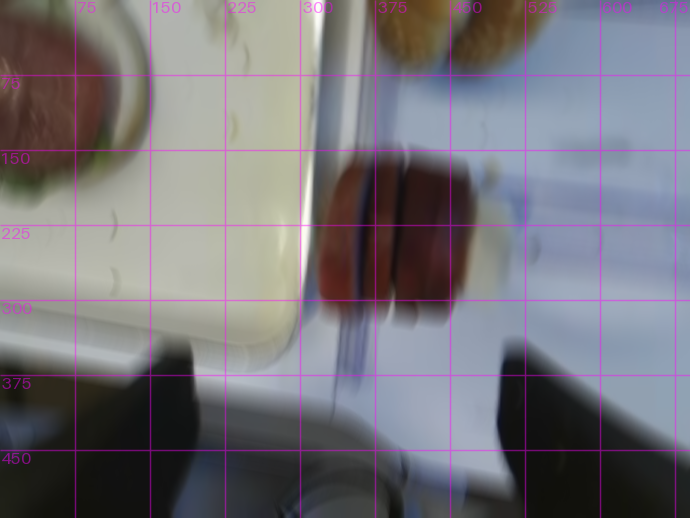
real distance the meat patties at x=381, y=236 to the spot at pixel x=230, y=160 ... 10.1 centimeters.
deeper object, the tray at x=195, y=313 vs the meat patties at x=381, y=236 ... The tray.
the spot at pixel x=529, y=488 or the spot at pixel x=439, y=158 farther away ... The spot at pixel x=439, y=158.
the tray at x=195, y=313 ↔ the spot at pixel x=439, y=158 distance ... 14.5 centimeters.
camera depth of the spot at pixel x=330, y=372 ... 27.3 centimeters.
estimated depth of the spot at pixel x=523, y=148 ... 22.9 centimeters.
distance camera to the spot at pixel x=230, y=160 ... 24.9 centimeters.
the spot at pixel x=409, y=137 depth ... 23.5 centimeters.
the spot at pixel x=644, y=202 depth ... 22.7 centimeters.
